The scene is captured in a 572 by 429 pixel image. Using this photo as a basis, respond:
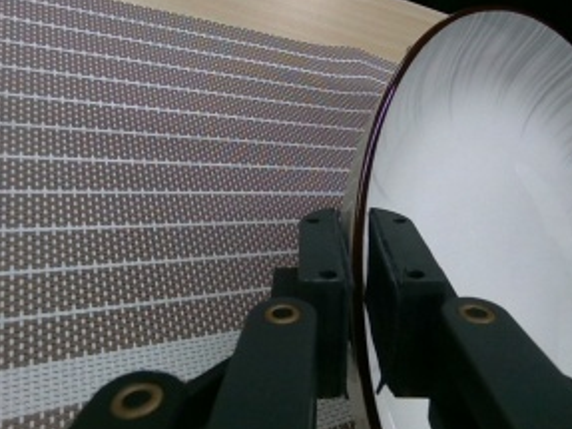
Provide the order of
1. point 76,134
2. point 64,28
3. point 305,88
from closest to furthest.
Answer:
point 76,134, point 64,28, point 305,88

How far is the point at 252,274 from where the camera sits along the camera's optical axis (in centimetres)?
14.7

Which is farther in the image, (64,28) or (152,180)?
(64,28)

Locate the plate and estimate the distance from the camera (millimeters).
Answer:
[505, 208], 178 millimeters

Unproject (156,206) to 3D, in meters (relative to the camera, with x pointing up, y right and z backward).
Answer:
(0.003, -0.043, -0.147)

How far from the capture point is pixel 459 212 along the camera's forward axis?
0.545 ft

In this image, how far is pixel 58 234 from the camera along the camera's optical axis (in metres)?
0.130

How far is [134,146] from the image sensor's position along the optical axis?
0.157m

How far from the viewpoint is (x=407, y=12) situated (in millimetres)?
322

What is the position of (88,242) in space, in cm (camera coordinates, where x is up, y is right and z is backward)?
(-0.8, -5.8, -13.2)

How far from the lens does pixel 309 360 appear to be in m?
0.060

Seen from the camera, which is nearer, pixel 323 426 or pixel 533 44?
pixel 323 426

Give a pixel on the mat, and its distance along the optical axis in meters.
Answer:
(96, 196), 0.141 meters

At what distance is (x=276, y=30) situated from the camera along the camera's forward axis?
233 millimetres

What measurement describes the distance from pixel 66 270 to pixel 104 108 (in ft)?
0.211

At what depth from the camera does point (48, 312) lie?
0.118 m

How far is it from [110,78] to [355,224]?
4.90 inches

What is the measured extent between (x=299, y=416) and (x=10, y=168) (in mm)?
124

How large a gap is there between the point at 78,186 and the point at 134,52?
71 millimetres
